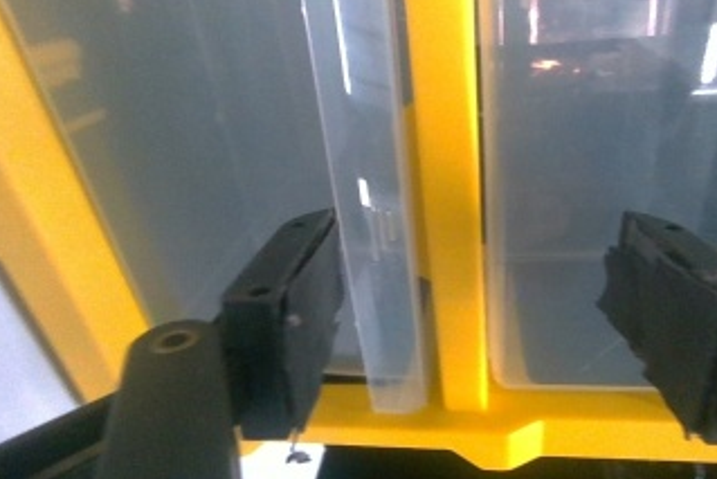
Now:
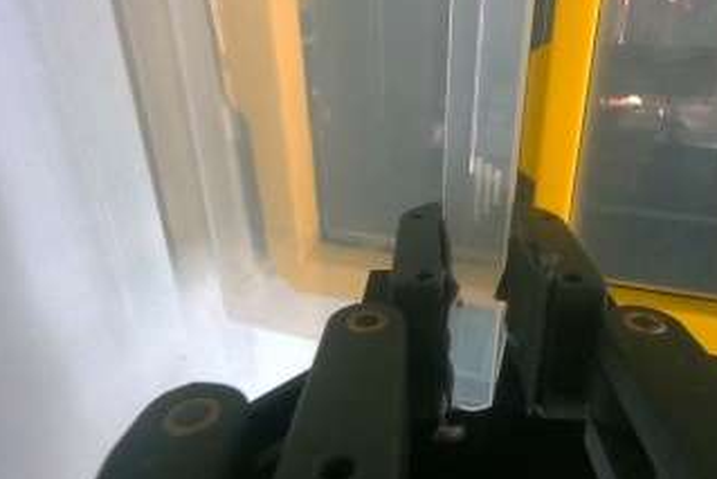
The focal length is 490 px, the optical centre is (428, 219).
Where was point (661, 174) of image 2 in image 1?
[599, 252]
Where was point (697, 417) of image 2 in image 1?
on the gripper
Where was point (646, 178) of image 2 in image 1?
[579, 259]
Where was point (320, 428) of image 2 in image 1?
on the gripper
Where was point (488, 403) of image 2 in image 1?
out of view
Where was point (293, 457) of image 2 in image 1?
on the gripper
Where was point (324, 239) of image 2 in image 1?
hidden
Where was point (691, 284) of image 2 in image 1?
hidden
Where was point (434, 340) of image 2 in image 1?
on the gripper
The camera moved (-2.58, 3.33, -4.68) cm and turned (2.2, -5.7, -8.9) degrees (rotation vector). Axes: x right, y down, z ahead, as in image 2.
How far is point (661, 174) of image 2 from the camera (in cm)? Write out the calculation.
Match in image 1: (599, 252)
Lens distortion: small
Corrected for the turn = (599, 252) rotated by (-2.2, 5.7, 8.9) degrees = (647, 304)
Shift in y = 304 - 174 = 130 px
Pixels from centre = 304 - 219 = 85 px
Depth = (focal length * move down - pixels from centre * move ahead) / shift = (490 * 3.33 - 85 * (-4.68)) / 130 = (1631.7 - (-397.8)) / 130 = 2029.5 / 130 = 15.6 cm
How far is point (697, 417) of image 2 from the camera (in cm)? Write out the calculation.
Match in image 1: it moves with the camera, so can't triangulate
Depth ≈ 5.3 cm
